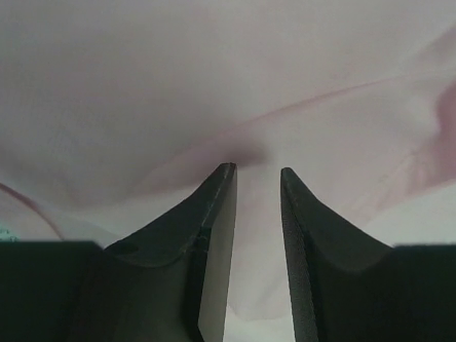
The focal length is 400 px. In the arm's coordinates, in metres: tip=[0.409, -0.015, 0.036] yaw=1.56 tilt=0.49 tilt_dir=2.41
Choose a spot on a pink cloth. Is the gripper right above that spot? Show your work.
Pink cloth: pixel (306, 23)
Going straight down, the gripper lands at: (238, 144)
Error right in the image ~ 0.026 m
Error up in the image ~ 0.048 m
Image right, in the arm's axes = (cos(yaw), sin(yaw)) = (cos(1.56), sin(1.56)) = (0.011, 1.000)
Image up, in the arm's axes = (-sin(yaw), cos(yaw)) = (-1.000, 0.011)
Move = error right * image right + error up * image up = 0.026 * (0.011, 1.000) + 0.048 * (-1.000, 0.011) = (-0.048, 0.027) m
Target = tip + move = (0.409, -0.015) + (-0.048, 0.027) = (0.361, 0.012) m
Distance to move = sqrt((-0.048)**2 + 0.027**2) = 0.055 m
Lined up (within 0.02 m)? 0.055 >= 0.02, so no
